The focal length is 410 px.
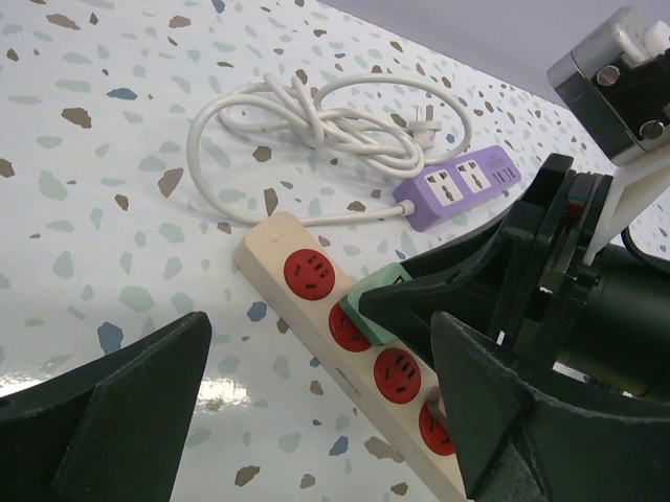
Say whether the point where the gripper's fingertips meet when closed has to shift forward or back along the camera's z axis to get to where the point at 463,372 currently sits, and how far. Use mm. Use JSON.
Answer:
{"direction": "back", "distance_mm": 36}

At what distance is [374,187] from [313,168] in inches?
2.39

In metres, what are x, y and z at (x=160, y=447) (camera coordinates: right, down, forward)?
(-0.047, 0.050, 0.106)

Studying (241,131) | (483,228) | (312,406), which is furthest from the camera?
(241,131)

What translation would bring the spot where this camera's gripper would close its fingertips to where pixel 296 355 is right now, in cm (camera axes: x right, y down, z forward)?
(-2.2, 4.4, 12.9)

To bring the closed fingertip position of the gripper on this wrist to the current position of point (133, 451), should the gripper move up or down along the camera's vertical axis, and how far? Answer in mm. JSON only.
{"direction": "down", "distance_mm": 20}

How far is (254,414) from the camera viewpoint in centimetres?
24.9

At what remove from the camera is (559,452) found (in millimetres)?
64

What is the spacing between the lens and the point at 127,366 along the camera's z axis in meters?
0.09

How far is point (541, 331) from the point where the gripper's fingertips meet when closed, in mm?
83

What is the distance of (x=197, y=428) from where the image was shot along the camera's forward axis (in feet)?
0.76

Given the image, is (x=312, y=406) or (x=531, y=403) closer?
(x=531, y=403)

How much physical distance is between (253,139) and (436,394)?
242mm

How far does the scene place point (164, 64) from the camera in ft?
1.08

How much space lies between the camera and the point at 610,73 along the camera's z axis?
11.4cm

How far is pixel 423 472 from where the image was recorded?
10.71 inches

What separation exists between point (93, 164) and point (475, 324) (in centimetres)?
25.7

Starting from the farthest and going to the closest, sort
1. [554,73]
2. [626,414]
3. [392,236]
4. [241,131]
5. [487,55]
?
[487,55] → [392,236] → [241,131] → [554,73] → [626,414]

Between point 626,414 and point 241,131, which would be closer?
point 626,414

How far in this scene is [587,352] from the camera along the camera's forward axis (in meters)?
0.16

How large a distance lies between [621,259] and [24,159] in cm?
32.5

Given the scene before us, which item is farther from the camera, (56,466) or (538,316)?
(538,316)

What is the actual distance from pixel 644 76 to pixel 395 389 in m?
0.21

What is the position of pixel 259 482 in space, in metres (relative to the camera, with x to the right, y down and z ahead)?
(-0.048, 0.132, 0.234)

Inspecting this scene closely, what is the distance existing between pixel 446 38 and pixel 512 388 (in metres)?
0.58

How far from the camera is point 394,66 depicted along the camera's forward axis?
47.7cm

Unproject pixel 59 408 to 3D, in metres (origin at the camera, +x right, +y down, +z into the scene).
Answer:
(-0.048, 0.026, 0.069)
